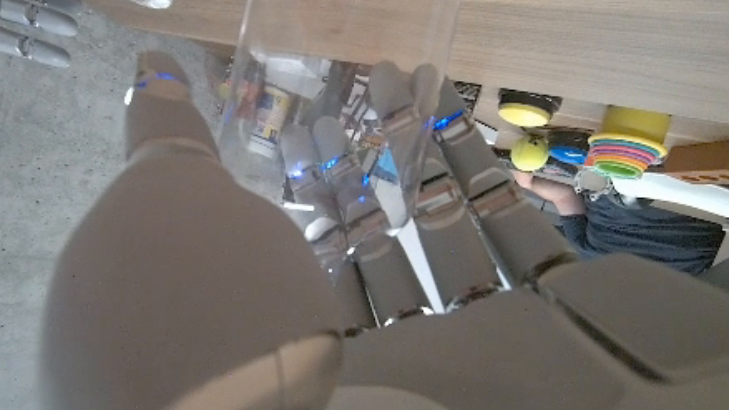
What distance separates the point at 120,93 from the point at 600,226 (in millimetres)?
1345

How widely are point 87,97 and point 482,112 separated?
0.808 metres

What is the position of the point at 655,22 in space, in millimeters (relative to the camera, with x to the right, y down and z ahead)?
(195, -114, 287)

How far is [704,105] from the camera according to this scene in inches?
14.79

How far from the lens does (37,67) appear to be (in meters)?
0.632

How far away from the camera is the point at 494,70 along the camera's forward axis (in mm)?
430

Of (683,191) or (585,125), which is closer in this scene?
(585,125)

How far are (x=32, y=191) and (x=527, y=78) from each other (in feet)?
2.914

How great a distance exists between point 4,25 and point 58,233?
658mm

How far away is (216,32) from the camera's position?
1.937 feet

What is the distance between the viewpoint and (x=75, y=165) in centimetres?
72.9

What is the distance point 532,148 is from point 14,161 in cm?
99.2

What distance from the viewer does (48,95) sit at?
657 mm

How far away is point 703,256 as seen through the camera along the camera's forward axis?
1.137 metres

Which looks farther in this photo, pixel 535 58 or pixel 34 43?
pixel 535 58

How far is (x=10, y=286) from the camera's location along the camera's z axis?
66.9 cm

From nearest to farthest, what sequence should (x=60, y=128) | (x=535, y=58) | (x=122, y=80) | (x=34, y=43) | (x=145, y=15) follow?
(x=34, y=43) → (x=535, y=58) → (x=145, y=15) → (x=60, y=128) → (x=122, y=80)

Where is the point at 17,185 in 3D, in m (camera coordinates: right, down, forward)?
(-0.687, -0.037, 0.641)

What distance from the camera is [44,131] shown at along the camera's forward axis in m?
0.663

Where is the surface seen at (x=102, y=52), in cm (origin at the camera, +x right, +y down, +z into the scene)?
(-56.2, -30.1, 72.9)

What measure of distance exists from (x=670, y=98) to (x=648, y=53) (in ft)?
0.275

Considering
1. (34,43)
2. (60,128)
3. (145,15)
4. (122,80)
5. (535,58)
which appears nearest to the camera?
(34,43)
